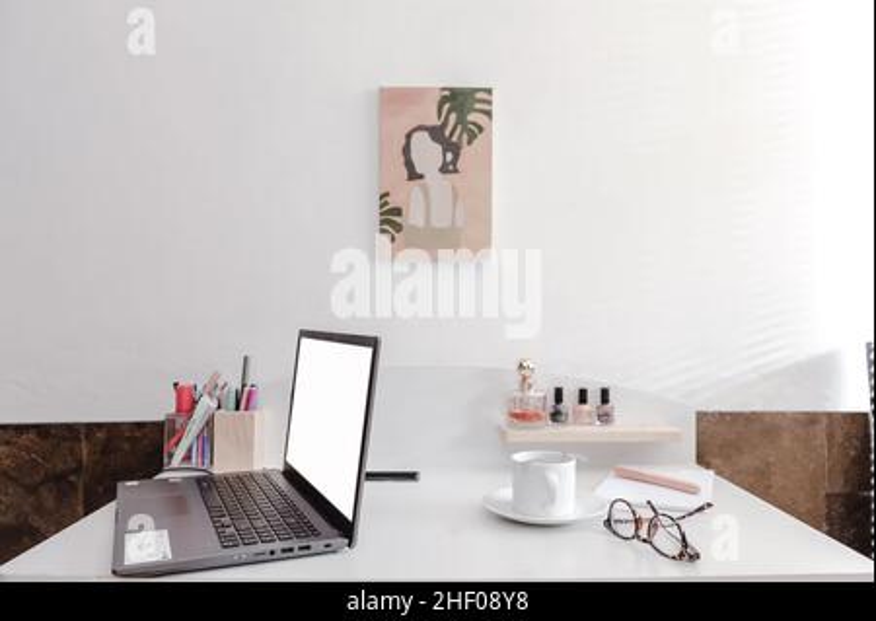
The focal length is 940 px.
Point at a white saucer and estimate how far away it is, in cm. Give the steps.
Position in the image: (509, 511)
Endpoints: (483, 505), (604, 512)
Span in the image = sqrt((604 - 483)^2 + (512 - 505)^2) = 121 px
Physical span ≈ 14.4 cm
Distance = focal length * physical span / span in the image = 940 * 14.4 / 121 = 111.9 cm
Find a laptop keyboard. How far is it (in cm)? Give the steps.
Position in the image: (254, 511)
Endpoints: (199, 489), (318, 532)
Span in the image = sqrt((318 - 199)^2 + (532 - 489)^2) = 127 px
Physical span ≈ 14.5 cm
Distance = focal length * physical span / span in the image = 940 * 14.5 / 127 = 107.3 cm
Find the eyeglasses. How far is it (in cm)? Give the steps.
Position in the image: (655, 530)
Endpoints: (608, 514), (697, 551)
Span in the image = sqrt((697 - 608)^2 + (551 - 514)^2) = 96 px
Physical span ≈ 10.8 cm
Distance = focal length * physical span / span in the image = 940 * 10.8 / 96 = 105.8 cm
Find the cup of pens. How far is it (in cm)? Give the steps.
Position in the image: (215, 425)
Endpoints: (164, 464), (257, 392)
Span in the image = sqrt((257 - 164)^2 + (464 - 392)^2) = 118 px
Physical span ≈ 16.0 cm
Distance = focal length * physical span / span in the image = 940 * 16.0 / 118 = 127.5 cm
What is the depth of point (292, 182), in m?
1.370
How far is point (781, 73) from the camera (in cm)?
139.4
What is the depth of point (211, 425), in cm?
128.3
